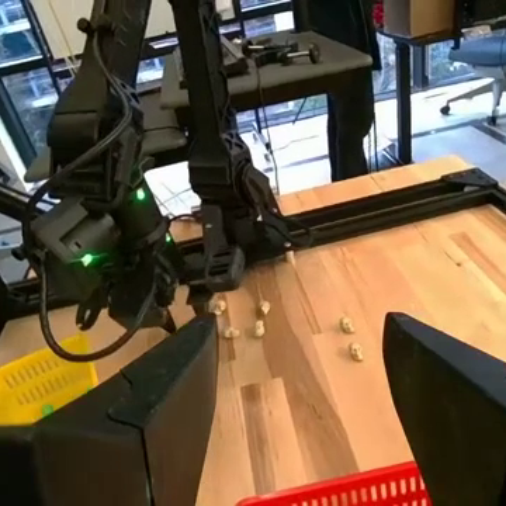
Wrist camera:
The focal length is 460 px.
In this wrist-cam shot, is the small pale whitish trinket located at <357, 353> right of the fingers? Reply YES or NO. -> YES.
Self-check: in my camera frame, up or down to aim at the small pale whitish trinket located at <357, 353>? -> Down.
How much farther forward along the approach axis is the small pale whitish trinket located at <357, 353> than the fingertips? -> 31 cm.
